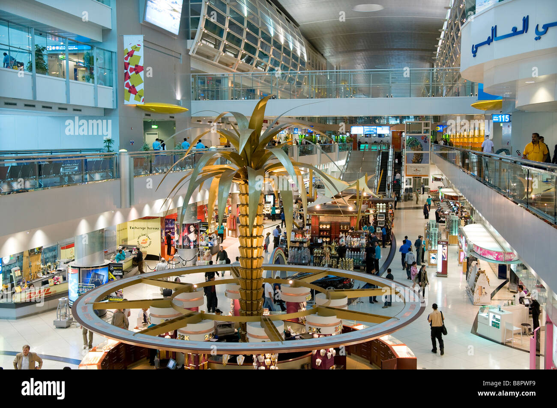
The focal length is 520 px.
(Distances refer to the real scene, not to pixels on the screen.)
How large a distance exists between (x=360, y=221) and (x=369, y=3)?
1872cm

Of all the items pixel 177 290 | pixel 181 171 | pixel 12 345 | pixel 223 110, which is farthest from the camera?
pixel 223 110

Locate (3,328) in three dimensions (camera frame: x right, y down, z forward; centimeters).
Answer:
(-746, 337, 1407)

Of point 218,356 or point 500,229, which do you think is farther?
point 500,229

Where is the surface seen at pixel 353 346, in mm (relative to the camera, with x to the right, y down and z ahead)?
(1520, 2875, 10484)

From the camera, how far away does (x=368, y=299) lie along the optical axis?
16703mm

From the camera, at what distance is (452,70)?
80.4 ft

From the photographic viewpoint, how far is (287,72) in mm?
26250

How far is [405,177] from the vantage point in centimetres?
4616

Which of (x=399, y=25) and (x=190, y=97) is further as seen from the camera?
(x=399, y=25)

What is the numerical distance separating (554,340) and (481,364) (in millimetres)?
3165

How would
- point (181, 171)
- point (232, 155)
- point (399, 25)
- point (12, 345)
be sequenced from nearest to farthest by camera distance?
point (232, 155) → point (12, 345) → point (181, 171) → point (399, 25)

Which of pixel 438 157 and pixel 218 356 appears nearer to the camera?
pixel 218 356

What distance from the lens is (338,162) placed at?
139 feet

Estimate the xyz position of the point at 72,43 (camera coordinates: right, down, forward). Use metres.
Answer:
(-8.10, -6.32, 20.36)

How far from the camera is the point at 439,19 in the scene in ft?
133

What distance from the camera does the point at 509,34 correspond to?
34.8 feet

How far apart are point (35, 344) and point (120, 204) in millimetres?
4634

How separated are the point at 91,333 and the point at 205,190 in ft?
35.6

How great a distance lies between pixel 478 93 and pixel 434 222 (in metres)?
5.84

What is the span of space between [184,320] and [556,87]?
969cm

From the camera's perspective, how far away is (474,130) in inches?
1499

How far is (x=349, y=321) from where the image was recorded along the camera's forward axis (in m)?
12.1
